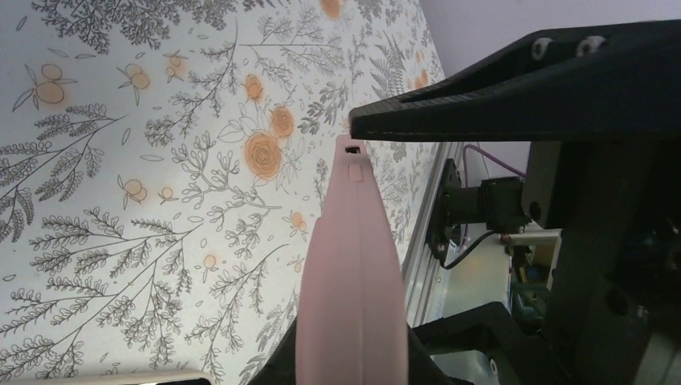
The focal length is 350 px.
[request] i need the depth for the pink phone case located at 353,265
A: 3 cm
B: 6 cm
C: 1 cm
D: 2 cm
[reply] B
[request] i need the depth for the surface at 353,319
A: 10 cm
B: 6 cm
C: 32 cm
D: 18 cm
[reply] B
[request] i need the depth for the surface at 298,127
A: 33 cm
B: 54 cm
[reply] A
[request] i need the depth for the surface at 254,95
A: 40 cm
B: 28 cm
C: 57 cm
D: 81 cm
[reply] B
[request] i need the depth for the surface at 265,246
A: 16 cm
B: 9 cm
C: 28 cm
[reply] C
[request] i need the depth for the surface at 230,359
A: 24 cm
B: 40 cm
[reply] A
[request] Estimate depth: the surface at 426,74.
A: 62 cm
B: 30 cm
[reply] A
